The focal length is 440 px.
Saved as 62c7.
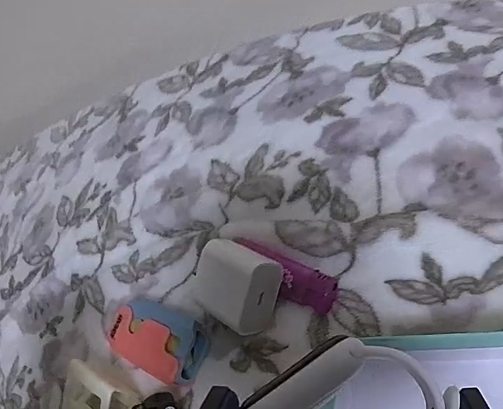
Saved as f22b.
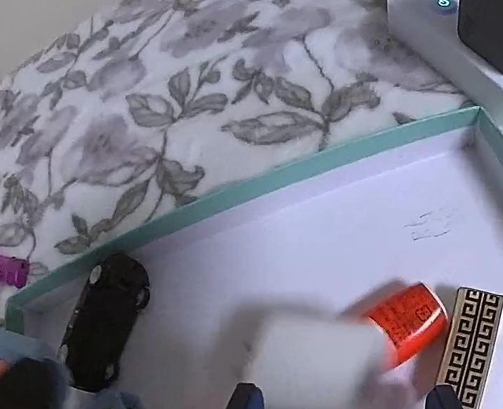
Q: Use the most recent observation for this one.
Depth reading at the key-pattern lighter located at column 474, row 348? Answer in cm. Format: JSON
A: {"estimate_cm": 15.1}
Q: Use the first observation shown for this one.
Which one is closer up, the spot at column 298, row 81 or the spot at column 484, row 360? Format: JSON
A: {"estimate": "spot at column 484, row 360"}
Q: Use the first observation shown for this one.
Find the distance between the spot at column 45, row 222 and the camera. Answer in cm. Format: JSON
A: {"estimate_cm": 44.8}
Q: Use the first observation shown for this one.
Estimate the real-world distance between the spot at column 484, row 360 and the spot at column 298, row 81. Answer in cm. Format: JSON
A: {"estimate_cm": 26.5}
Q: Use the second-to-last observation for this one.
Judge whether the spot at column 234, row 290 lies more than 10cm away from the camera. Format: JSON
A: {"estimate": true}
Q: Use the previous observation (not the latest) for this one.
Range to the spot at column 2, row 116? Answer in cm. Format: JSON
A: {"estimate_cm": 61.9}
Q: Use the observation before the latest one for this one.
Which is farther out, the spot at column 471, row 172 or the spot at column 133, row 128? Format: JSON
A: {"estimate": "spot at column 133, row 128"}
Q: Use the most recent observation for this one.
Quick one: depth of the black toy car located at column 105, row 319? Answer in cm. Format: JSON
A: {"estimate_cm": 21.9}
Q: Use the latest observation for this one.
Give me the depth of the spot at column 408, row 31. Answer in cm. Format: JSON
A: {"estimate_cm": 25.0}
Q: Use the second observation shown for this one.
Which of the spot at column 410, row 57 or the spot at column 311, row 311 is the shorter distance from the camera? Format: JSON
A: {"estimate": "spot at column 311, row 311"}
